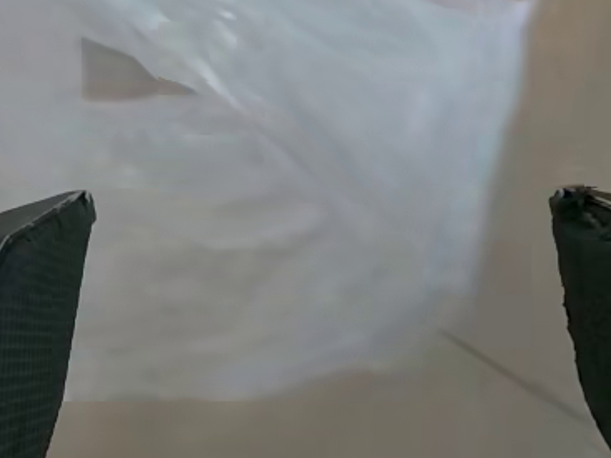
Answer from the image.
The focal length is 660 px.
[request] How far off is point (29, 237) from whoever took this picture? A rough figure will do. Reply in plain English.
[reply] Roughly 8 cm.
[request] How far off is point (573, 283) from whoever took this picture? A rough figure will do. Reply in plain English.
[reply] Roughly 10 cm.
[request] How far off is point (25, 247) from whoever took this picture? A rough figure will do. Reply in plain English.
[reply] Roughly 7 cm.
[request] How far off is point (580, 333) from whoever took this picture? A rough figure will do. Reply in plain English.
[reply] Roughly 9 cm.
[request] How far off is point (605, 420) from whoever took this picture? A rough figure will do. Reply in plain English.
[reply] Roughly 9 cm.
